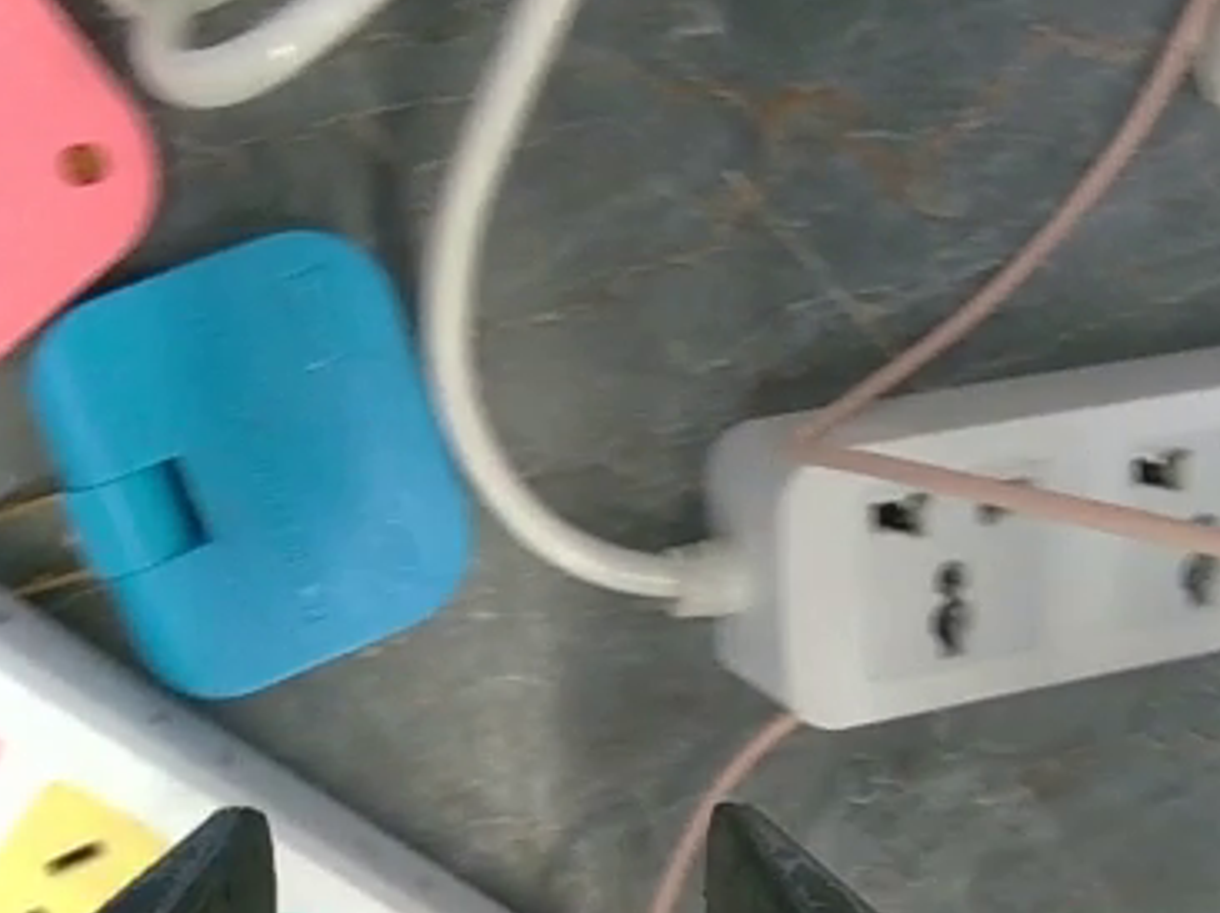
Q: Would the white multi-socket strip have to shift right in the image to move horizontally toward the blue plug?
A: No
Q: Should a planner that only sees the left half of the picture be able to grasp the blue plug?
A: Yes
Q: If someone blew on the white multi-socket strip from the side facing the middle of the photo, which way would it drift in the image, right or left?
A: Right
